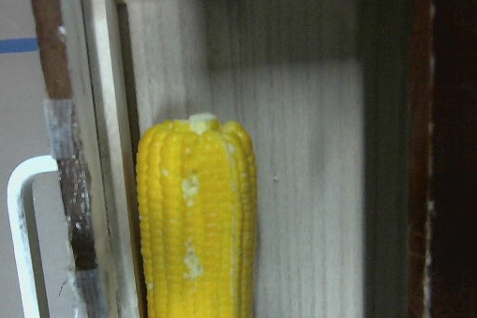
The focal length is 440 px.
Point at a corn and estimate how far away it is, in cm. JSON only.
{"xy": [197, 168], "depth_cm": 18.9}
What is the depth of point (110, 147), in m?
0.19
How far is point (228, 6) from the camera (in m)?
0.24
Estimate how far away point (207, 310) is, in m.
0.20
